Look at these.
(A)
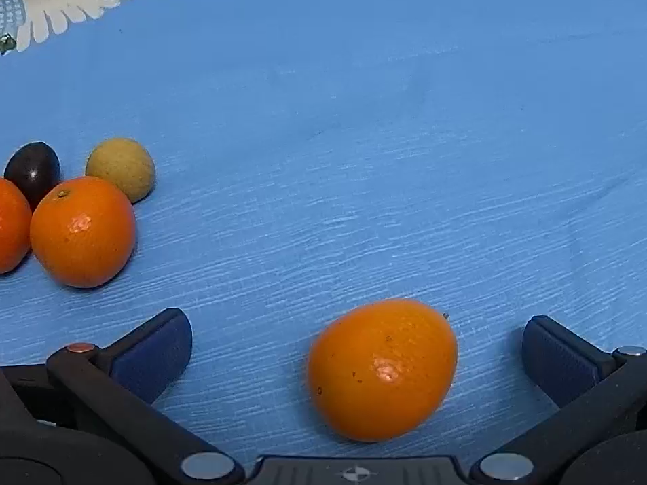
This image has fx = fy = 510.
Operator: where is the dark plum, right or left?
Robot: left
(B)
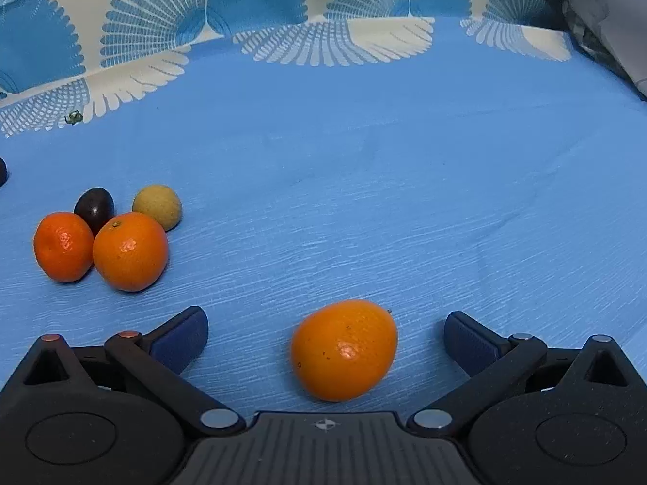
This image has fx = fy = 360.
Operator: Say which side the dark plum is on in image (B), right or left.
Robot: left
